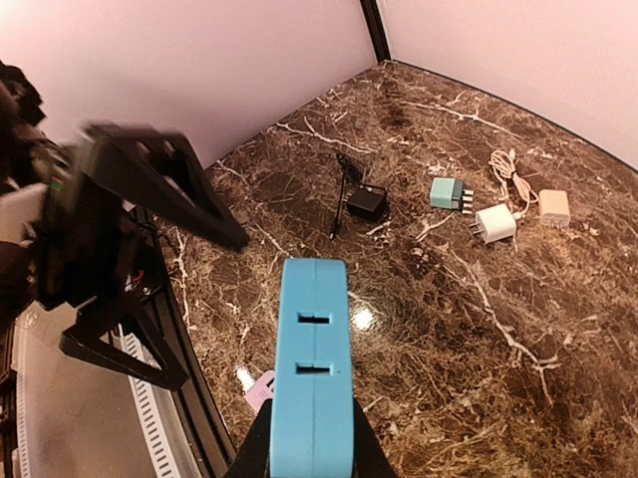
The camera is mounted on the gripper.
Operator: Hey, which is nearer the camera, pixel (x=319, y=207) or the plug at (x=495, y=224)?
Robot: The plug at (x=495, y=224).
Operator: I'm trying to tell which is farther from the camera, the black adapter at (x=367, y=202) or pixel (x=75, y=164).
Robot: The black adapter at (x=367, y=202).
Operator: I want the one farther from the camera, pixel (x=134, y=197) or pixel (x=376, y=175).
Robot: Pixel (x=376, y=175).
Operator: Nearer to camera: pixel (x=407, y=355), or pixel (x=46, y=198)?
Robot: Pixel (x=46, y=198).
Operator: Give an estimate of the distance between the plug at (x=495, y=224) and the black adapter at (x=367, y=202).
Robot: About 18.3 cm.
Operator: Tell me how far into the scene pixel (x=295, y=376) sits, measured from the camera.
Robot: About 6.7 cm.
